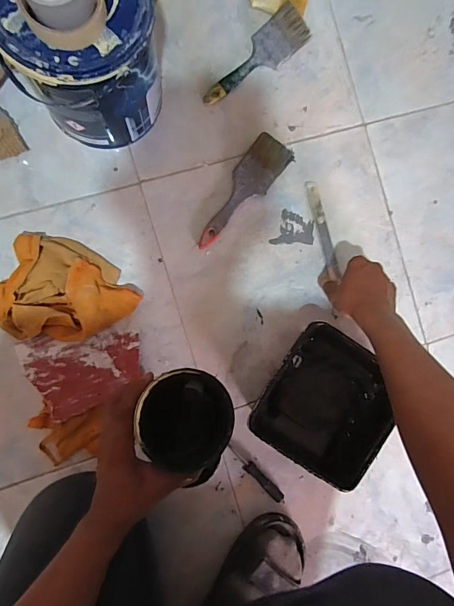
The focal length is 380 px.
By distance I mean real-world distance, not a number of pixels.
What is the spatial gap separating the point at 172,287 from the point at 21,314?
22.1 cm

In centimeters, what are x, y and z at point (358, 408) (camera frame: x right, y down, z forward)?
(22.6, 18.1, 64.7)

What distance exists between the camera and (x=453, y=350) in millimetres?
670

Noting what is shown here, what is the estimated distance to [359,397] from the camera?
646 millimetres

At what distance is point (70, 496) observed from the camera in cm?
49.9

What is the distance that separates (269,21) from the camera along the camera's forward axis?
61.8 cm

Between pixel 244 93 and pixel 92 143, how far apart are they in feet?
0.85

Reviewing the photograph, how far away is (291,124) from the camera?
63.8cm

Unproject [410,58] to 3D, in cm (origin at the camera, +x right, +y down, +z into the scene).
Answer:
(32.2, -42.9, 66.3)

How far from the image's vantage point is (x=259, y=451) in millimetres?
636

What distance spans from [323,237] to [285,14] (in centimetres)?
36.3

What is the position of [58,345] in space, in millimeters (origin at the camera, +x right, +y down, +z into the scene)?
(-252, 64, 575)

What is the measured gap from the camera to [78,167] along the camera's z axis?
0.60 metres

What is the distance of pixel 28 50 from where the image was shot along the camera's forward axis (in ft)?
1.33

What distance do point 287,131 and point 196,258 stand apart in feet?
0.86

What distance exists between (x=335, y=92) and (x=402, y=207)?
0.23 metres

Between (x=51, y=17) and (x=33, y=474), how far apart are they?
1.977ft

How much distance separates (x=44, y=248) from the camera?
0.57m
